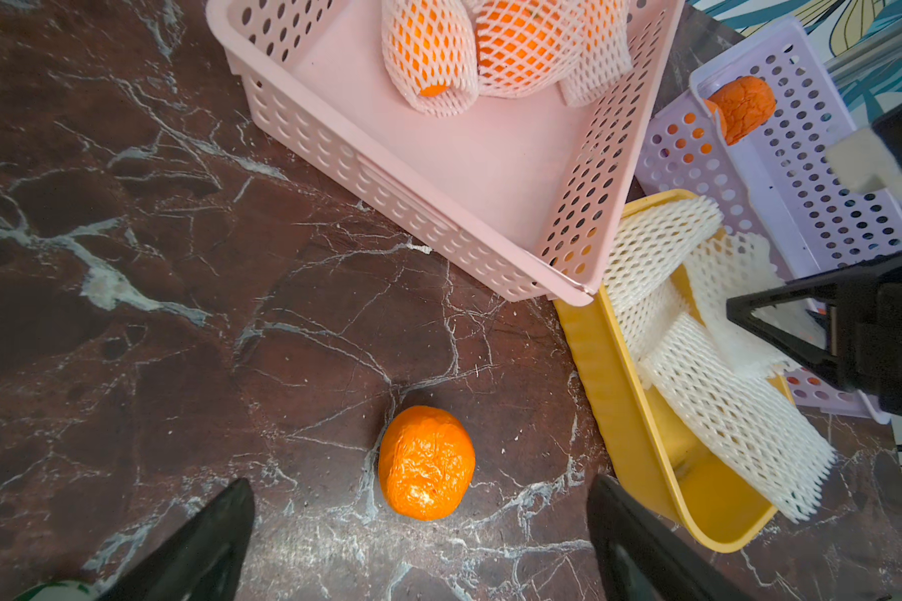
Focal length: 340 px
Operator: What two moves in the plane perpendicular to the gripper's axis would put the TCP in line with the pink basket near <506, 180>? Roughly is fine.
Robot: right: 3 inches / up: 2 inches
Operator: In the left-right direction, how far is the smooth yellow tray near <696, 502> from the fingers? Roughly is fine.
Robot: right: 9 inches
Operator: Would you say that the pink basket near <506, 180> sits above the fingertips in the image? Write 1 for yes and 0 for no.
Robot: 1
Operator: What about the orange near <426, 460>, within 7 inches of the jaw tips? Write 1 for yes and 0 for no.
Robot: 1
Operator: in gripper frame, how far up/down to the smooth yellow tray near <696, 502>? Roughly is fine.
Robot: down: 7 inches
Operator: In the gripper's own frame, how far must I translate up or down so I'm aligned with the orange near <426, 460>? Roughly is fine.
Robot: down: 3 inches
